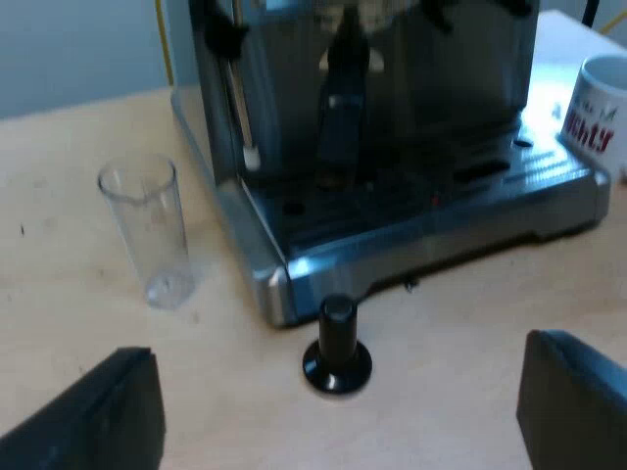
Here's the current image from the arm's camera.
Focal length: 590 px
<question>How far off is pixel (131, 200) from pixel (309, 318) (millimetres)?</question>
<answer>Around 161 mm, point to point.</answer>
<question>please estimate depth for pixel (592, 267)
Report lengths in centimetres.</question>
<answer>Roughly 50.5 cm.</answer>
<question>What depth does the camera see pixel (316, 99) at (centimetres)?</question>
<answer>48.1 cm from the camera.</answer>
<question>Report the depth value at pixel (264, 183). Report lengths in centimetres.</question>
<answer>The depth is 49.4 cm.</answer>
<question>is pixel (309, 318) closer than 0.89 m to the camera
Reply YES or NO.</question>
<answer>YES</answer>
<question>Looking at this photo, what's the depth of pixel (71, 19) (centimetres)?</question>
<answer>98.6 cm or so.</answer>
